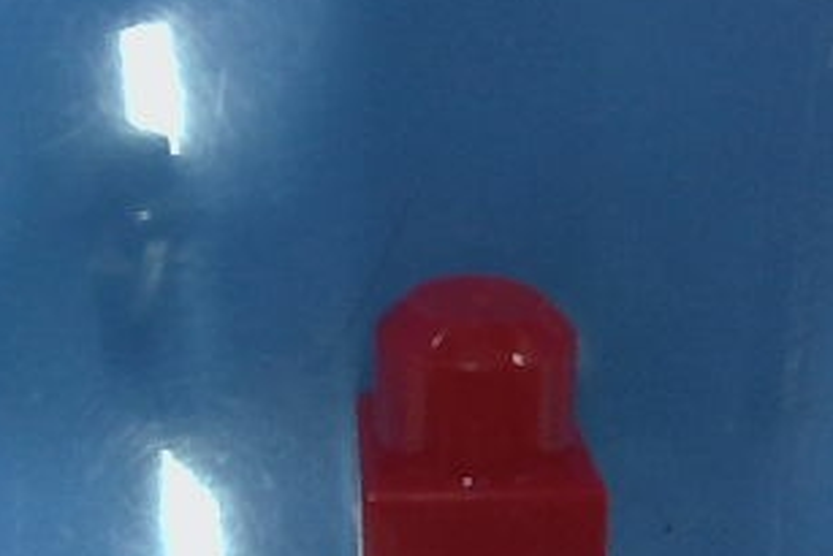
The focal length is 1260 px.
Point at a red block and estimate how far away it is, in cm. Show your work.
Location: (487, 500)
Edge pixels: (364, 515), (605, 509)
Span in pixels = √((605 - 364)² + (515 - 509)²) = 241 px
True span ≈ 3.0 cm
Depth = focal length · true span / span in pixels = 1260 · 3.0 / 241 = 15.7 cm
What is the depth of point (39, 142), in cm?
17.4
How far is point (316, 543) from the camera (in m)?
0.194
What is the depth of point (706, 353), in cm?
18.6
